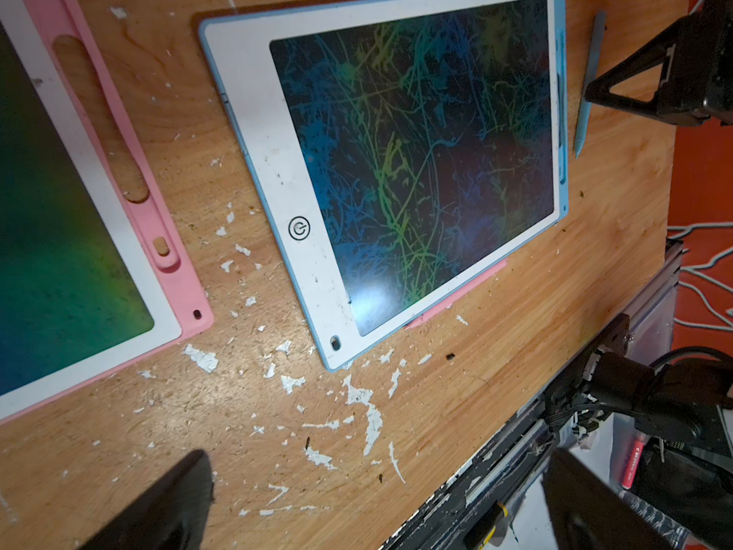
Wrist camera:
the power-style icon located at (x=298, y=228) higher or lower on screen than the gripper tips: Higher.
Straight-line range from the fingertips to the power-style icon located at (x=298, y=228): 13.0 centimeters.
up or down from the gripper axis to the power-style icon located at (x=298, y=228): Up.
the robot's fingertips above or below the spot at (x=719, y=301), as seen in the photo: Below.
